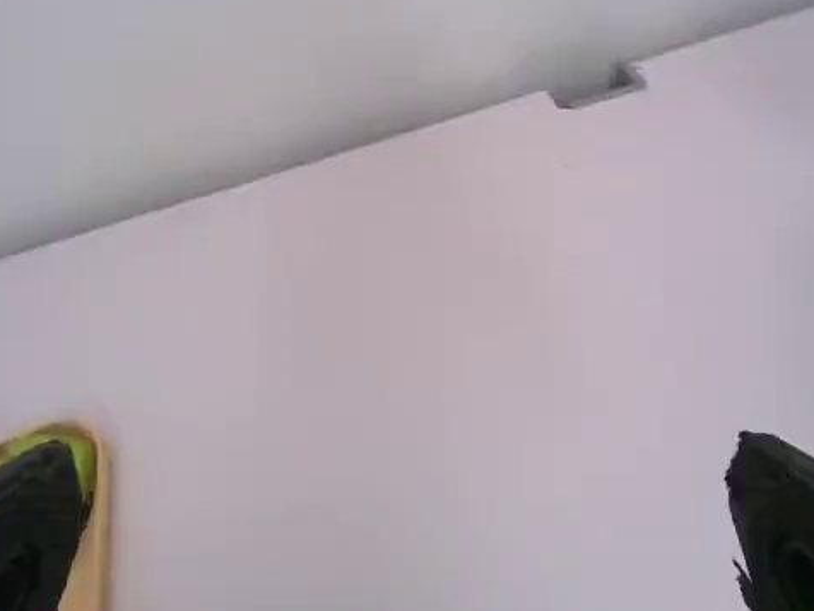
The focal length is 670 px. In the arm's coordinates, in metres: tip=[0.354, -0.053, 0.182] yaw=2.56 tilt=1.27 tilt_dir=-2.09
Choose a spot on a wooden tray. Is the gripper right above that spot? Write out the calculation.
Wooden tray: pixel (94, 539)
Going straight down, the gripper lands: below the picture
Gap right in the picture ≈ -0.196 m
Gap up in the picture ≈ 0.084 m
Picture right, in the arm's axes = (cos(yaw), sin(yaw)) = (cos(2.56), sin(2.56)) = (-0.836, 0.549)
Picture up, in the arm's axes = (-sin(yaw), cos(yaw)) = (-0.549, -0.836)
Move = gap right × picture right + gap up × picture up = -0.196 × (-0.836, 0.549) + 0.084 × (-0.549, -0.836) = (0.118, -0.178) m
Goal = tip + move = (0.354, -0.053) + (0.118, -0.178) = (0.472, -0.231) m
Distance to move = √(0.118² + (-0.178)²) = 0.214 m
Lined up (within 0.02 m)? 0.214 ≥ 0.02, so no
